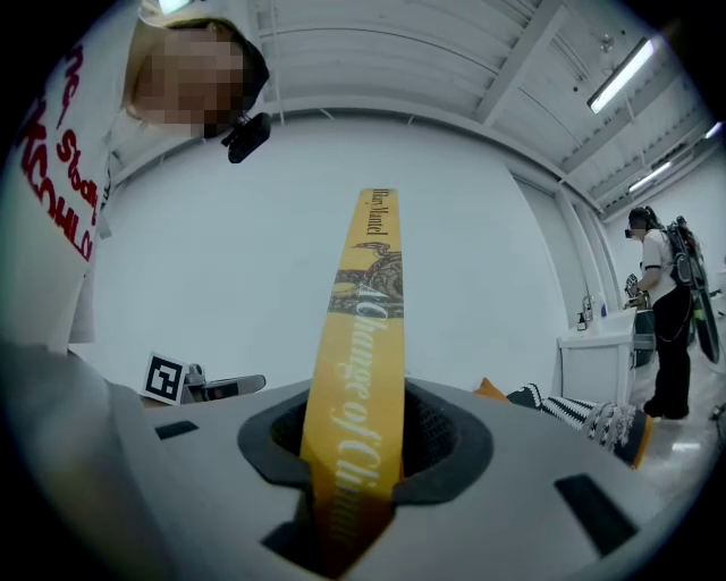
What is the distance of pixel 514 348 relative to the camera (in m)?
0.763

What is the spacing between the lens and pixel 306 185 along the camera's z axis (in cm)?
83.5

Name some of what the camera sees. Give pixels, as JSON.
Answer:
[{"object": "person", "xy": [664, 308]}]

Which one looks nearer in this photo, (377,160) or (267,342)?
(267,342)

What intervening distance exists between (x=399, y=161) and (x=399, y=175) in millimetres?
151

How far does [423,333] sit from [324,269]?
1.679 ft

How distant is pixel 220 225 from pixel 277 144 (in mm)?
719

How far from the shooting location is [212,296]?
64.1cm

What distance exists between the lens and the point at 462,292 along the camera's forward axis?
2.609ft

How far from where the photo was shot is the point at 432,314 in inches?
29.38

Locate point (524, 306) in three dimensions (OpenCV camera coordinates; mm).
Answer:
(985, 88, 838)

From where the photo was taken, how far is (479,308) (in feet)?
2.587

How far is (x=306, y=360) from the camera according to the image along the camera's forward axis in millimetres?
634

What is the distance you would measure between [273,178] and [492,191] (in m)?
1.559

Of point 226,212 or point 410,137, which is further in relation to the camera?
point 410,137

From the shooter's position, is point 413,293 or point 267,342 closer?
point 267,342

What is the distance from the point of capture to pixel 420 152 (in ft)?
3.410

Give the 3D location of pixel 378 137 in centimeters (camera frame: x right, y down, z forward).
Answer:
(9.8, -115.6, 102.8)
